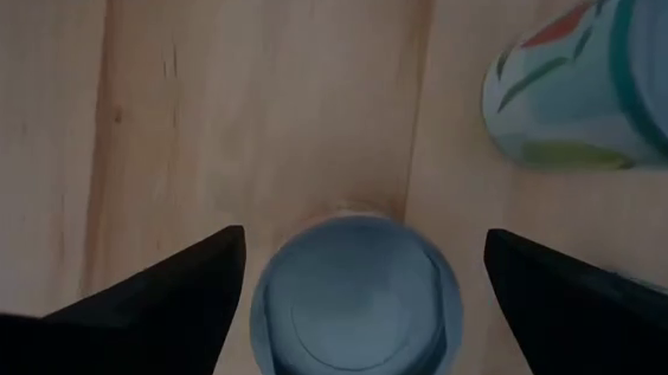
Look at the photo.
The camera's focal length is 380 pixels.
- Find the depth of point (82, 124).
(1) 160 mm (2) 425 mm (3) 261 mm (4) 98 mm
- (1)
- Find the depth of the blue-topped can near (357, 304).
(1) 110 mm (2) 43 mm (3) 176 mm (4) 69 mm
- (1)
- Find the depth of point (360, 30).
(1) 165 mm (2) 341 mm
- (1)
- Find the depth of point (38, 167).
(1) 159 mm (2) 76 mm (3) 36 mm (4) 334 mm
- (1)
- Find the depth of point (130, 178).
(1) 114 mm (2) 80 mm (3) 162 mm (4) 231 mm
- (3)
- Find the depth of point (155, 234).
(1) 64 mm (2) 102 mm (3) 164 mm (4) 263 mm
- (3)
